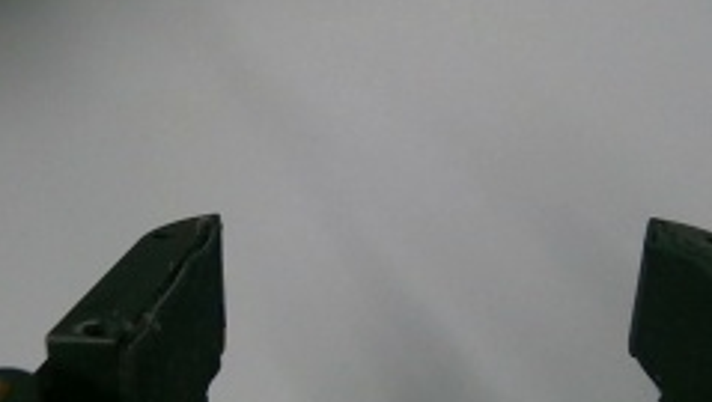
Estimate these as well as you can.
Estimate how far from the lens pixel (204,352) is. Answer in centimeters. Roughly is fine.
9 centimeters
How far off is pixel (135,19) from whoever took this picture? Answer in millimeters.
314 millimeters
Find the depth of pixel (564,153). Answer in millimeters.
210 millimeters
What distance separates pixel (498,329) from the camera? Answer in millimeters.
179 millimeters
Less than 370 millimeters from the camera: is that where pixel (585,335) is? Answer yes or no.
yes
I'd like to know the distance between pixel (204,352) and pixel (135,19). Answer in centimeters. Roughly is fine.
26 centimeters
